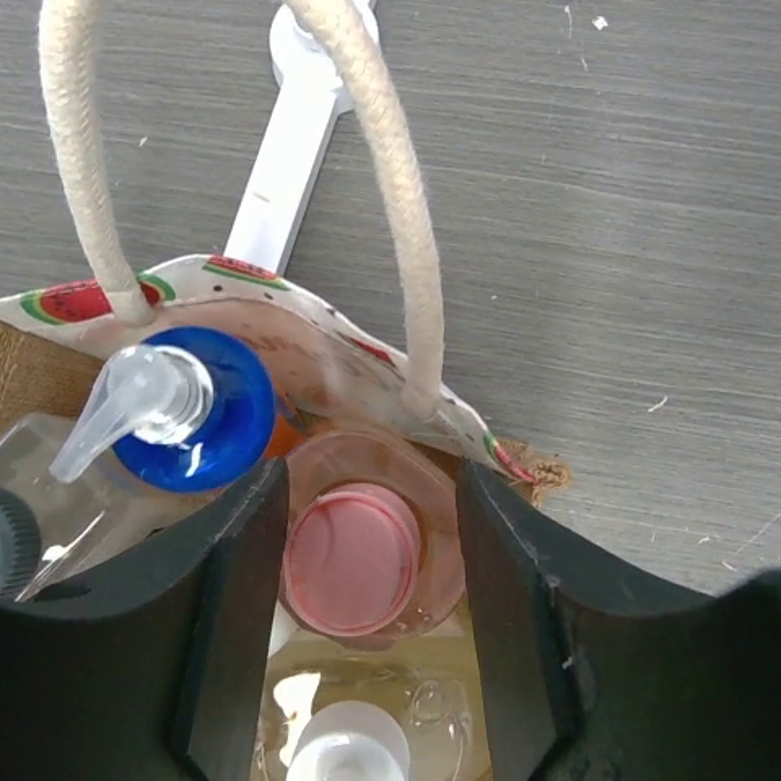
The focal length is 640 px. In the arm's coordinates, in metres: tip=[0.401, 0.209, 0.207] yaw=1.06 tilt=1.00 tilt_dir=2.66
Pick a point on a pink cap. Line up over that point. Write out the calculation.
Pink cap: pixel (353, 544)
Spot straight below the gripper: (377, 474)
Offset right in the image ≈ -0.005 m
Offset up in the image ≈ -0.018 m
Image right, in the arm's axes = (cos(yaw), sin(yaw)) = (cos(1.06), sin(1.06)) = (0.489, 0.872)
Image up, in the arm's axes = (-sin(yaw), cos(yaw)) = (-0.872, 0.489)
Move = offset right × image right + offset up × image up = -0.005 × (0.489, 0.872) + (-0.018) × (-0.872, 0.489) = (0.013, -0.013) m
Goal = tip + move = (0.401, 0.209) + (0.013, -0.013) = (0.414, 0.196) m
Distance to move = √(0.013² + (-0.013)²) = 0.018 m
Lined up already (within 0.02 m)? 0.018 < 0.02, so yes
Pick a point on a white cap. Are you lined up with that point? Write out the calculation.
White cap: pixel (350, 741)
Spot straight below the gripper: (377, 474)
Offset right in the image ≈ -0.006 m
Offset up in the image ≈ -0.064 m
Image right, in the arm's axes = (cos(yaw), sin(yaw)) = (cos(1.06), sin(1.06)) = (0.489, 0.872)
Image up, in the arm's axes = (-sin(yaw), cos(yaw)) = (-0.872, 0.489)
Move = offset right × image right + offset up × image up = -0.006 × (0.489, 0.872) + (-0.064) × (-0.872, 0.489) = (0.053, -0.037) m
Goal = tip + move = (0.401, 0.209) + (0.053, -0.037) = (0.454, 0.172) m
Distance to move = √(0.053² + (-0.037)²) = 0.065 m
Lined up (within 0.02 m)? 0.065 ≥ 0.02, so no
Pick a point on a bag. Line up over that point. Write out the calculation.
Bag: pixel (21, 353)
Spot straight below the gripper: (377, 474)
Offset right in the image ≈ -0.127 m
Offset up in the image ≈ 0.042 m
Image right, in the arm's axes = (cos(yaw), sin(yaw)) = (cos(1.06), sin(1.06)) = (0.489, 0.872)
Image up, in the arm's axes = (-sin(yaw), cos(yaw)) = (-0.872, 0.489)
Move = offset right × image right + offset up × image up = -0.127 × (0.489, 0.872) + 0.042 × (-0.872, 0.489) = (-0.099, -0.090) m
Goal = tip + move = (0.401, 0.209) + (-0.099, -0.090) = (0.302, 0.119) m
Distance to move = √((-0.099)² + (-0.090)²) = 0.134 m
Lined up already (within 0.02 m)? 0.134 ≥ 0.02, so no
